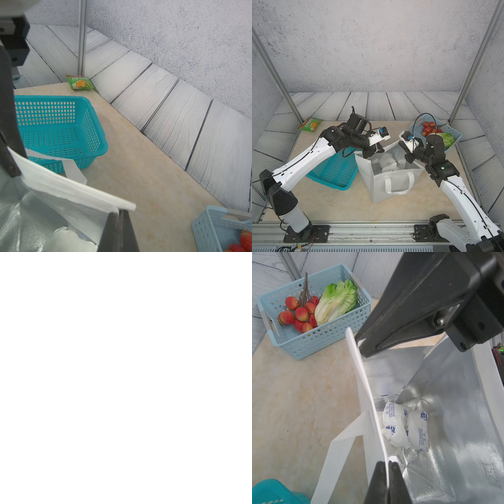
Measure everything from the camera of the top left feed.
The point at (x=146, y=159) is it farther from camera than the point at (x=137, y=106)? No.
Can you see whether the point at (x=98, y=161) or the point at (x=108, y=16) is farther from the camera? The point at (x=108, y=16).
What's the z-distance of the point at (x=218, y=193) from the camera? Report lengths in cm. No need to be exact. 48 centimetres.
